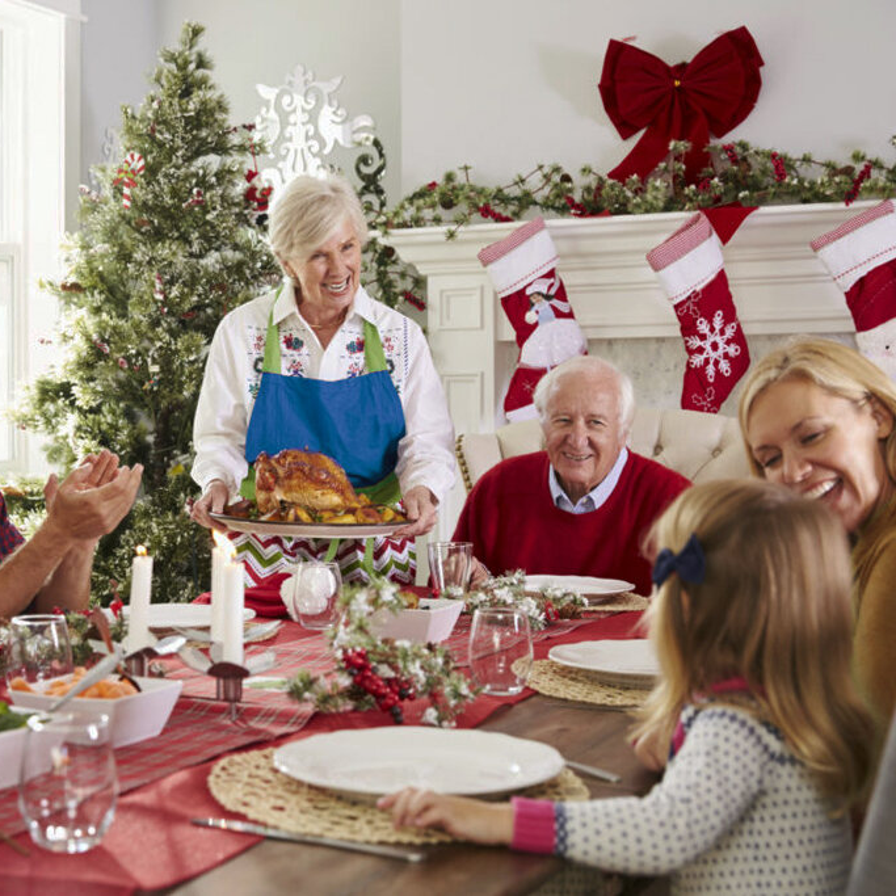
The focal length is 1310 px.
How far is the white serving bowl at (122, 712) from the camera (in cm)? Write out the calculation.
Edges: (10, 699), (183, 684)
True span ~ 18.2 cm
Span in pixels = sqrt((183 - 10)**2 + (699 - 684)**2) = 174 px
Depth = focal length * true span / span in pixels = 1310 * 18.2 / 174 = 137.0 cm
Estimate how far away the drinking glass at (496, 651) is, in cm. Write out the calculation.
Edges: (500, 607), (500, 696)
True span ~ 11.1 cm
Span in pixels = 696 - 607 = 89 px
Depth = focal length * true span / span in pixels = 1310 * 11.1 / 89 = 163.4 cm
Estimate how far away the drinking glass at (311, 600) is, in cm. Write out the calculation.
Edges: (311, 560), (311, 630)
True span ~ 10.1 cm
Span in pixels = 630 - 560 = 70 px
Depth = focal length * true span / span in pixels = 1310 * 10.1 / 70 = 189.0 cm
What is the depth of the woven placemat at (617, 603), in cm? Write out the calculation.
Edges: (587, 605), (648, 602)
True span ~ 11.3 cm
Span in pixels = sqrt((648 - 587)**2 + (605 - 602)**2) = 61 px
Depth = focal length * true span / span in pixels = 1310 * 11.3 / 61 = 242.7 cm
